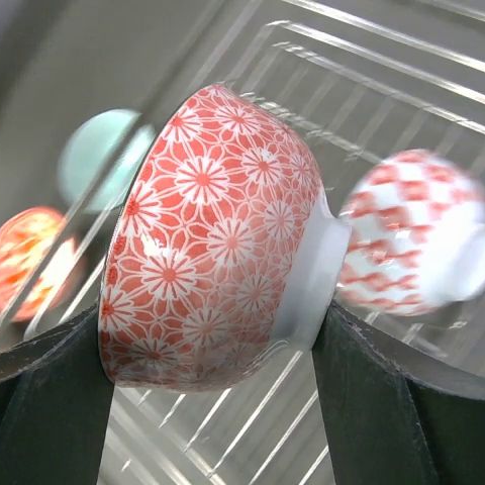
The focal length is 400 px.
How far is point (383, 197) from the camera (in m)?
0.234
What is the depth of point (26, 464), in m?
0.073
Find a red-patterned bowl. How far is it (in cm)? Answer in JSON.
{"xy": [17, 247], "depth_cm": 44.4}
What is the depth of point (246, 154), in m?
0.108
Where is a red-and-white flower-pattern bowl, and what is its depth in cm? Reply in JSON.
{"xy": [225, 224], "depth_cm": 10.1}
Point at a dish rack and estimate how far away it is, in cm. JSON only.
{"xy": [367, 86], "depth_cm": 37.6}
